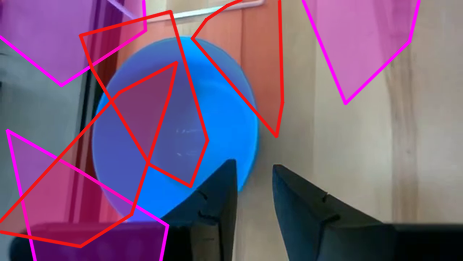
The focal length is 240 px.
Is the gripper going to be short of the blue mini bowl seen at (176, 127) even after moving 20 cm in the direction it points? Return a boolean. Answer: false
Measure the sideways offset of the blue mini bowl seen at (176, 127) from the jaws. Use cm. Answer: 5.7 cm to the left, approximately.
